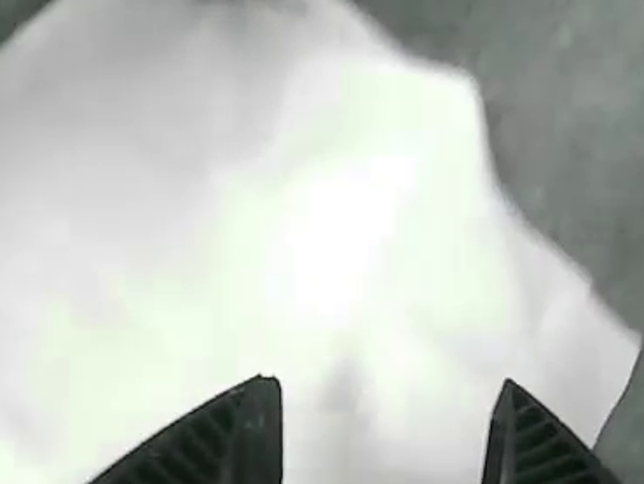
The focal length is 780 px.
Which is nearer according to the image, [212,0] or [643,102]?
[212,0]

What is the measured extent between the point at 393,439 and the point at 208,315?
0.189ft

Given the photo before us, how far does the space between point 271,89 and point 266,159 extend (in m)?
0.019

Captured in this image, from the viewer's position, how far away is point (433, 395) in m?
0.205

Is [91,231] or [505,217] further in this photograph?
[505,217]

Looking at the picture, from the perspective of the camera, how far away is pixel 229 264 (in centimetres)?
19.8

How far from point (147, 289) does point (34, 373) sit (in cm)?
3.2

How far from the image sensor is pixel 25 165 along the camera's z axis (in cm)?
19.1

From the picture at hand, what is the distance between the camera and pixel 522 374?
0.211 meters

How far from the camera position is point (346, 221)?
0.677 feet

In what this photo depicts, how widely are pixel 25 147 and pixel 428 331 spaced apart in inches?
4.35

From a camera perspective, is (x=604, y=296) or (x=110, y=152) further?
(x=604, y=296)

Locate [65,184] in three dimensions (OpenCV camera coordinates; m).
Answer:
(-0.062, -0.014, 0.192)

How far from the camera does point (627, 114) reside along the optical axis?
230 mm

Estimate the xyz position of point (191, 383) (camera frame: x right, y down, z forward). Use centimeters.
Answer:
(-3.2, 3.5, 19.2)

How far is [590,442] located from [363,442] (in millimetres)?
64

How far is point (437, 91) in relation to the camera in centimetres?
21.7

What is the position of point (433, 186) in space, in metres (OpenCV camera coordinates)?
(0.030, -0.015, 0.214)

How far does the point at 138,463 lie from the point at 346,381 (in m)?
0.102

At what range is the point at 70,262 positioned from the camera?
0.622 feet

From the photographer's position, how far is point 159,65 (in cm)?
20.1
